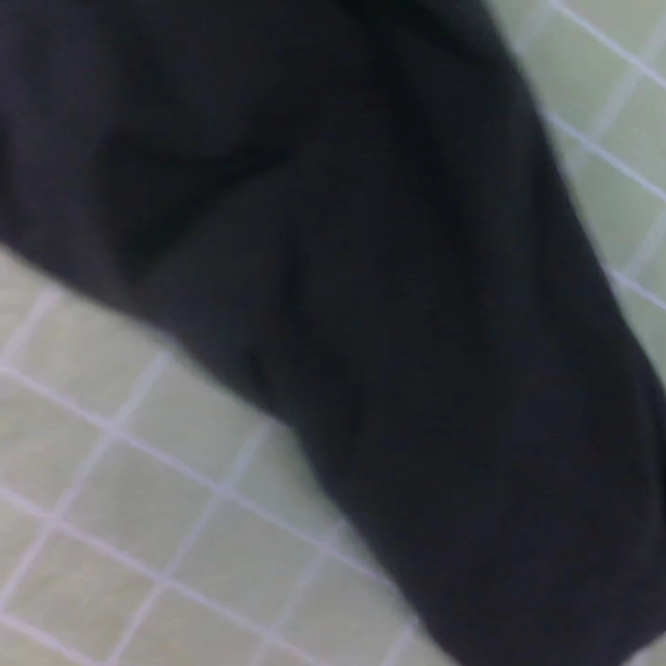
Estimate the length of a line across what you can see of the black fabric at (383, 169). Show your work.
True span ≈ 16.2 cm
Edges: (209, 368), (499, 38)
Span in pixels = √((499 − 209)² + (368 − 38)²) = 439 px
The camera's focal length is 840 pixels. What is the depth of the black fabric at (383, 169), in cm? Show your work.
Distance = focal length × true span ÷ span in pixels = 840 × 16.2 ÷ 439 = 31.0 cm
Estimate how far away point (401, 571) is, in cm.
33.0
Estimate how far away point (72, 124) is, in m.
0.279
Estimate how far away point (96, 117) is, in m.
0.280
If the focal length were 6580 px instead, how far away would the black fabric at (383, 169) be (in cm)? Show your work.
Distance = focal length × true span ÷ span in pixels = 6580 × 16.2 ÷ 439 = 242.8 cm
